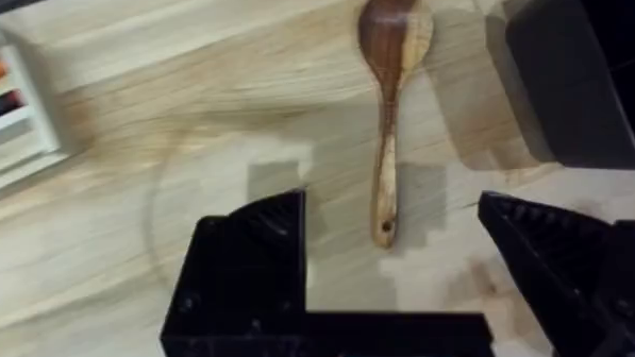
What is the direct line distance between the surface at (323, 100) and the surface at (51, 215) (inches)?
About 10.9in
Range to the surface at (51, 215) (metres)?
About 0.354m
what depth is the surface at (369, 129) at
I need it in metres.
About 0.379m
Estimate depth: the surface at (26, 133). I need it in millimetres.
About 345mm
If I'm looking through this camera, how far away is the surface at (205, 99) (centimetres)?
About 36.9cm
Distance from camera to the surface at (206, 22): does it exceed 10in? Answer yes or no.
Yes
